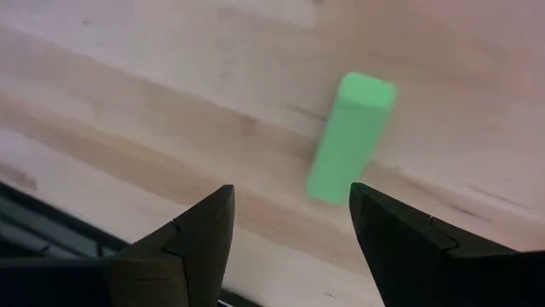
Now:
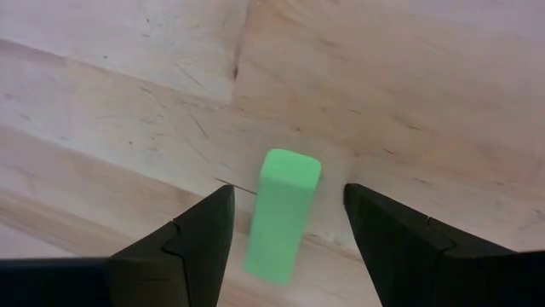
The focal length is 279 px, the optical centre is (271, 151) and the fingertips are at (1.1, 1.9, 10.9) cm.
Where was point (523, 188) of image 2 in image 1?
out of view
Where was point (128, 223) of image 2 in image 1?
[191, 152]
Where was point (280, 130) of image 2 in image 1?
[358, 53]
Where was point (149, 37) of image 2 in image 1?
out of view
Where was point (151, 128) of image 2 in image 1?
[226, 54]
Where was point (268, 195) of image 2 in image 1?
[338, 122]
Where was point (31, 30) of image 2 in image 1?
out of view
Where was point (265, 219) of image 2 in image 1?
[331, 146]
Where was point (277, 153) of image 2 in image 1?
[351, 78]
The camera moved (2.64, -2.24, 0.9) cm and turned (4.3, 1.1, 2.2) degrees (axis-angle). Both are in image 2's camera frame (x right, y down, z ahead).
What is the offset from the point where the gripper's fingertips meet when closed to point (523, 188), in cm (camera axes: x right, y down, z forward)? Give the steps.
Same point in image 1: out of view, so can't triangulate
Depth by eye: about 8.7 cm
Right of the camera: about 8.0 cm
Down from the camera: about 1.2 cm
From the fingertips = (right, down, depth) - fingertips = (8.0, 1.2, 8.7) - (1.1, 1.9, 10.9) = (6.9, -0.7, -2.2) cm
Is that point where the fingertips would close? no
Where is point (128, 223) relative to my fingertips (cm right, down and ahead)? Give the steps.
Same point in image 1: (191, 152)
Lens distortion: small
Corrected for the turn = (191, 152) rotated by (-4.3, -1.1, -2.2) degrees = (185, 176)
Disparity in x = 185 - 128 = 57 px
Pixels from centre = 185 - 271 = -86 px
Depth = (focal length * move right - pixels from centre * move ahead) / disparity = (279 * 2.64 - (-86) * 0.9) / 57 = (736.56 - (-77.4)) / 57 = 813.96 / 57 = 14.3 cm
Right of the camera = (x - centre x) * depth / focal length = (128 - 271) * 14.3 / 279 = -7.3 cm
Down from the camera = (y - centre y) * depth / focal length = (223 - 151) * 14.3 / 279 = 3.7 cm
From the fingertips = (right, down, depth) - fingertips = (-7.3, 3.7, 14.3) - (1.1, 1.9, 10.9) = (-8.4, 1.8, 3.4) cm
Is that point where the fingertips would close? no
